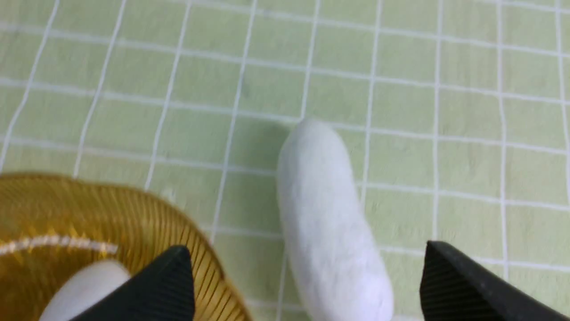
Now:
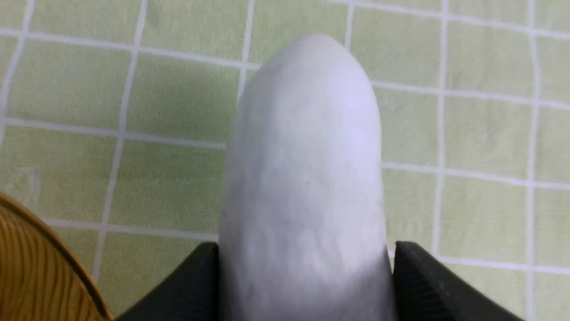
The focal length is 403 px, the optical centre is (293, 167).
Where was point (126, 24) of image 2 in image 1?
[226, 97]
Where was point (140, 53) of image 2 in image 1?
[237, 114]
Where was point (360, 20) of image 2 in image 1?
[378, 90]
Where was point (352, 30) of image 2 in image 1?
[373, 97]
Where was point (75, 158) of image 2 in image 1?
[197, 182]
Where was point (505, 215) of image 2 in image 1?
[482, 222]
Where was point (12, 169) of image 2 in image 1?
[159, 189]
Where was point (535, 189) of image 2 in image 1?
[506, 205]
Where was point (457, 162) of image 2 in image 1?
[447, 185]
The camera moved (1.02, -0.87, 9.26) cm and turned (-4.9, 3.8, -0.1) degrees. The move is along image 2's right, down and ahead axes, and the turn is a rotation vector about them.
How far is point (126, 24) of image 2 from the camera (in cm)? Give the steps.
In image 1: (226, 97)
Lens distortion: small
Corrected for the turn = (226, 97) rotated by (4.9, -3.8, 0.1) degrees = (197, 60)
Shift in x = 197 - 126 = 71 px
Pixels from centre = 197 - 293 = -96 px
Depth = (focal length * move right - pixels from centre * move ahead) / shift = (403 * 1.02 - (-96) * 9.26) / 71 = (411.06 - (-888.96)) / 71 = 1300.02 / 71 = 18.3 cm
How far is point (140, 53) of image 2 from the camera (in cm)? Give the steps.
In image 1: (237, 114)
Lens distortion: small
Corrected for the turn = (237, 114) rotated by (4.9, -3.8, 0.1) degrees = (208, 77)
Shift in x = 208 - 140 = 68 px
Pixels from centre = 208 - 293 = -85 px
Depth = (focal length * move right - pixels from centre * move ahead) / shift = (403 * 1.02 - (-85) * 9.26) / 68 = (411.06 - (-787.1)) / 68 = 1198.16 / 68 = 17.6 cm
